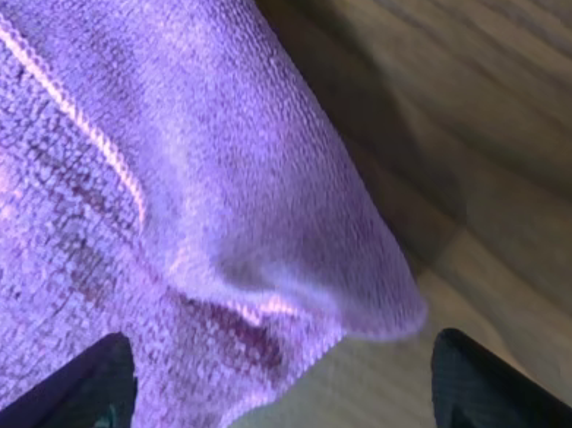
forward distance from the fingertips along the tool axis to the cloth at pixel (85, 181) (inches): 1.9
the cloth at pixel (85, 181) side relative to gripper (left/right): left
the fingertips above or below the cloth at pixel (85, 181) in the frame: below
